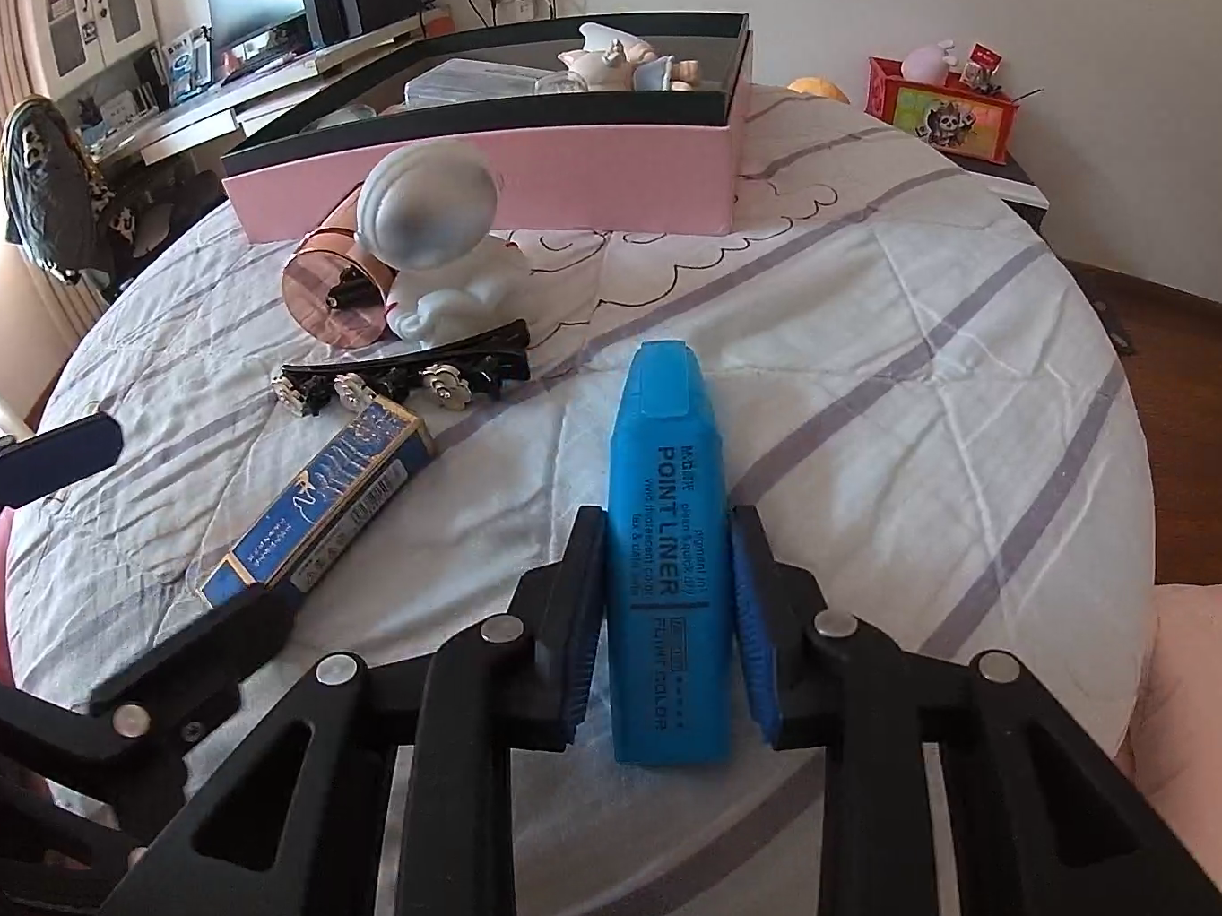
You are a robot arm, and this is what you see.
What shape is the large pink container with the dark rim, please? It is rectangular, with an open top.
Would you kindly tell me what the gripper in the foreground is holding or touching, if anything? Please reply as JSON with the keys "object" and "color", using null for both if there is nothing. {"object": "highlighter", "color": "blue"}
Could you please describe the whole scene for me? A black gripper reaches over a surface covered with a pale, striped, quilted cloth, where several small items are laid out beside a large pink box with a dark rim. The items include a writing tool, a dark hair clip with metal flowers, a decorated narrow carton and a white rounded figure. Behind them is a room with a desk, a screen and a dark wooden floor.
Give your best guess for how wide the big blue highlighter near (668,535) is. In centimeters, please. Number only. 2.4
